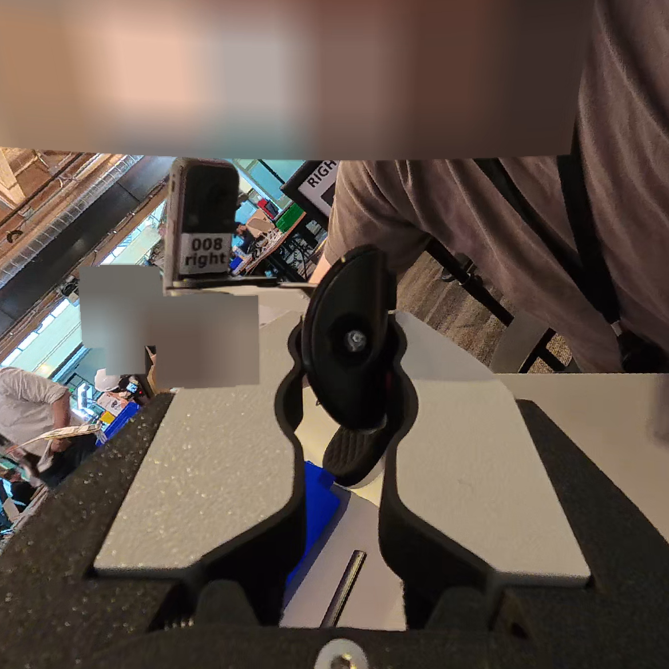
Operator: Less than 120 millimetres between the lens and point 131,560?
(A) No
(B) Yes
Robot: (B)
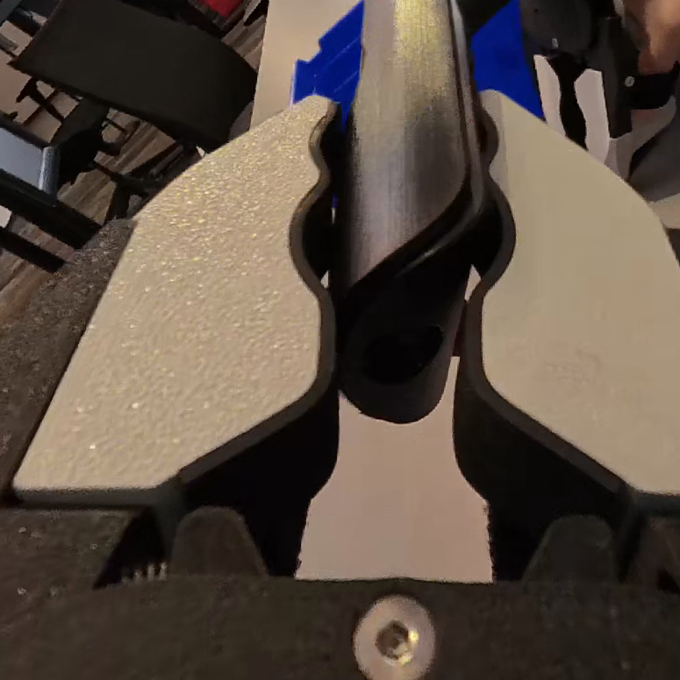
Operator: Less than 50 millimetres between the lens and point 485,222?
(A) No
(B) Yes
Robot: (A)
